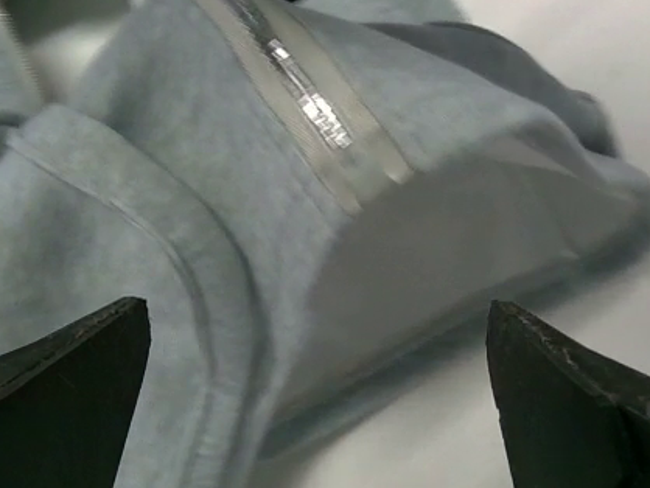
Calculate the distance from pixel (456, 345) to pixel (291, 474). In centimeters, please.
Approximately 12.0 centimeters
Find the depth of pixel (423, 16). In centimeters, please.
Approximately 37.0 centimeters
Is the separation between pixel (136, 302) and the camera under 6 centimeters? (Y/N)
N
